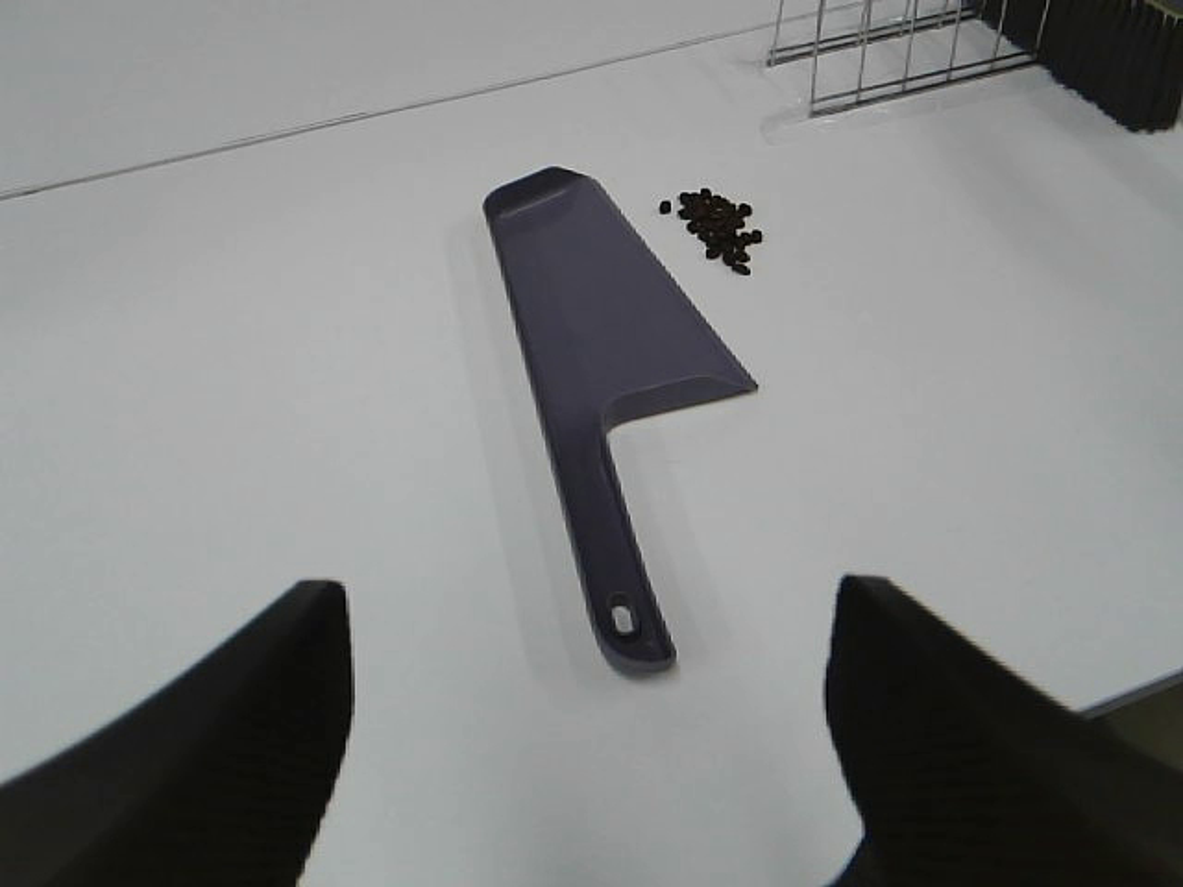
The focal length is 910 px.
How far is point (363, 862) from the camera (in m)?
0.347
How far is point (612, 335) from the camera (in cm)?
51.6
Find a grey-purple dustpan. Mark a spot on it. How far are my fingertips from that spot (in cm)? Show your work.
Where the fingertips would meet: at (587, 642), depth ≈ 12.1 cm
Grey-purple dustpan: at (601, 340), depth ≈ 51.3 cm
Forward = object depth − fingertip depth = 51.3 − 12.1 = 39.2 cm
Right of the fingertips ≈ 0.8 cm
Down from the fingertips ≈ -6.7 cm
Total distance = √(forward² + right² + down²) = √(39.2² + 0.8² + (-6.7)²) = 39.8 cm
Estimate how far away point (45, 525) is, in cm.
46.3
